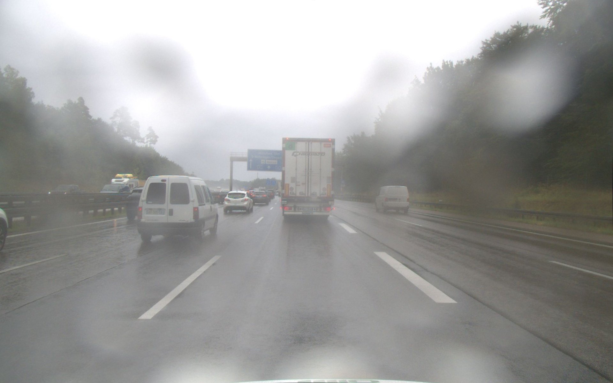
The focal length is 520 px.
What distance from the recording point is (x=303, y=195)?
82.5 ft

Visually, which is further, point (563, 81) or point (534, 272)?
point (563, 81)

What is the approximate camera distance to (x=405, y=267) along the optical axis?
10.4 m

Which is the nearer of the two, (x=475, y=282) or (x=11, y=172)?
(x=475, y=282)

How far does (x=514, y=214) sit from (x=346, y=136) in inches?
633

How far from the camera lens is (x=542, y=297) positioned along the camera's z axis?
774cm

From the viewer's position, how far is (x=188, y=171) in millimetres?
14353

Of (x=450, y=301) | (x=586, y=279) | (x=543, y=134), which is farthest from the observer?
(x=543, y=134)

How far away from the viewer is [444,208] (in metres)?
50.9

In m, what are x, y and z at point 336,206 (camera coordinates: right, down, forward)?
(1.25, 0.85, 25.22)

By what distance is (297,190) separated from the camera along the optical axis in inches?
991

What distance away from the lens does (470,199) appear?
4707 cm

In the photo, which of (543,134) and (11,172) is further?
(11,172)

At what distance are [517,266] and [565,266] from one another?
992 millimetres

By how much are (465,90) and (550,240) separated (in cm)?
4558

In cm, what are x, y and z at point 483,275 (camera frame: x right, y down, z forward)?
(319, 154, 957)

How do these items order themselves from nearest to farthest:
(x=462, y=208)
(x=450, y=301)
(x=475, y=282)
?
(x=450, y=301), (x=475, y=282), (x=462, y=208)

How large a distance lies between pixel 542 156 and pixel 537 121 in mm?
10307

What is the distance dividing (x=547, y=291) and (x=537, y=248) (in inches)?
270

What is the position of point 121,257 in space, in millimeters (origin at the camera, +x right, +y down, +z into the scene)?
(-5187, 1783, 14060)

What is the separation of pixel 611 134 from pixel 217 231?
35629 millimetres

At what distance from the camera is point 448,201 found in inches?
2112

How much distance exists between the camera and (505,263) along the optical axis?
1133cm
